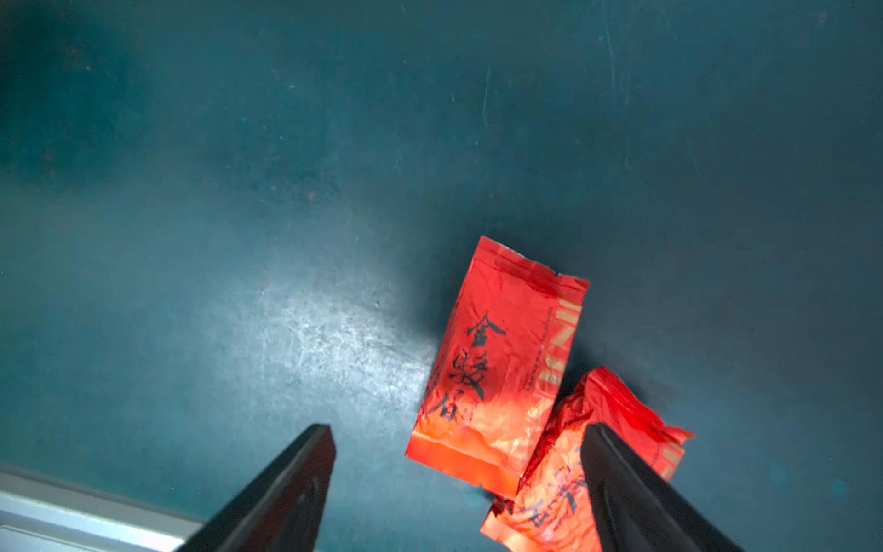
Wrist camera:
Prompt: In this picture, the bag near [498, 370] is left of the gripper or right?
Response: Right

Prompt: how far in front of the tool tip is the bag near [498, 370], along the approach
Report lengths in cm. A rough figure will do.
Response: Approx. 4cm

